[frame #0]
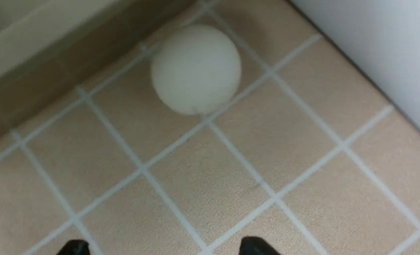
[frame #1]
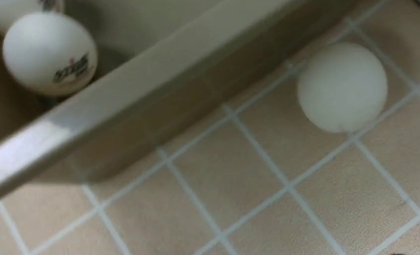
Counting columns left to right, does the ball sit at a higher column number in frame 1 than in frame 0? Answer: yes
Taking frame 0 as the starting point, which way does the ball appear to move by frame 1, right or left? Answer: right
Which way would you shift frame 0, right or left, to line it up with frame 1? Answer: right
